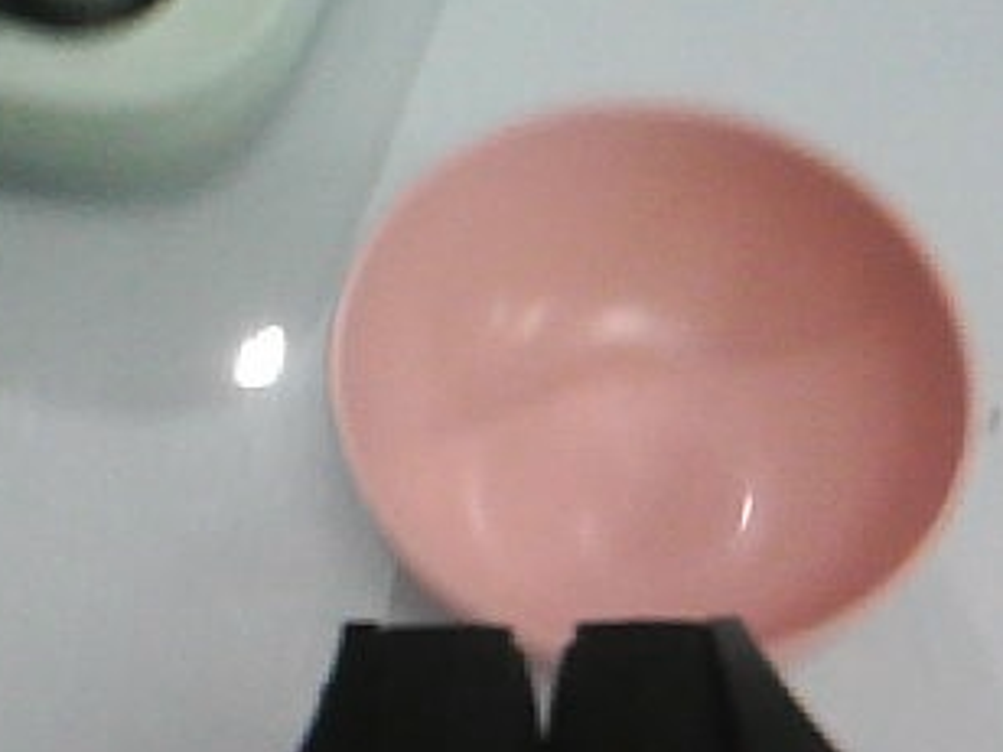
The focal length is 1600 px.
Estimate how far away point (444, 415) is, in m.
0.38
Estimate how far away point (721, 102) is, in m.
0.46
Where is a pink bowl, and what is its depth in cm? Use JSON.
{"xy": [649, 356], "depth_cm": 39.3}
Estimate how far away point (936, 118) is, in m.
0.46
